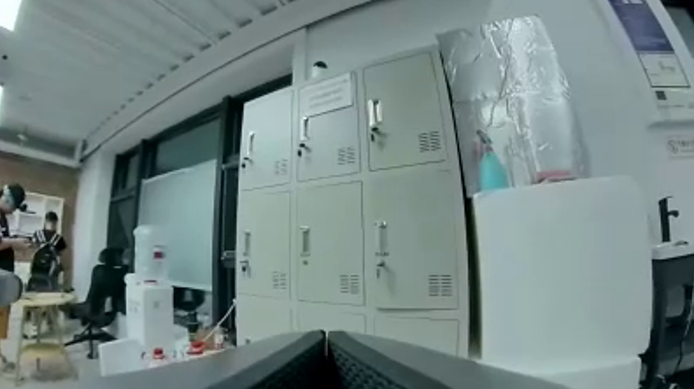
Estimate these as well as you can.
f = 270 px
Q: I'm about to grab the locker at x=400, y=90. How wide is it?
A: ~264 mm
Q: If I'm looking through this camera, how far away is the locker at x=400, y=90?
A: ~901 mm
